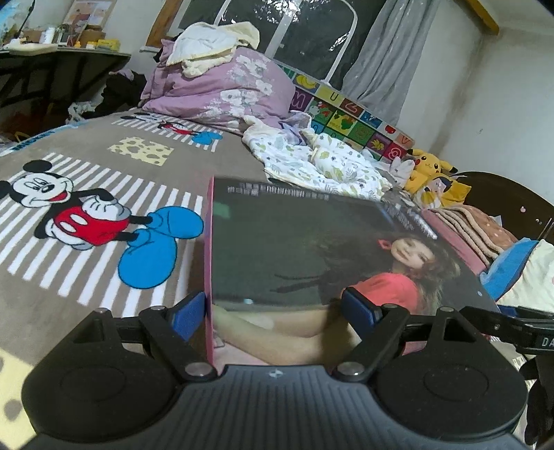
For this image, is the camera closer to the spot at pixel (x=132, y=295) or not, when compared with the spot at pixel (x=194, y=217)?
Yes.
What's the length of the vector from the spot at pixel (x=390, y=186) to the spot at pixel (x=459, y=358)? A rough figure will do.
Around 98 centimeters.
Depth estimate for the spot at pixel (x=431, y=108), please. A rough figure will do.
Around 161 centimeters.
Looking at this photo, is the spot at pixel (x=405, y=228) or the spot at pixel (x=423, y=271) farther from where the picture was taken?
The spot at pixel (x=405, y=228).
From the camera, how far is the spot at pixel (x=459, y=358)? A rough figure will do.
Around 5 centimeters.
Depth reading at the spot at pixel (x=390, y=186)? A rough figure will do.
Around 92 centimeters.
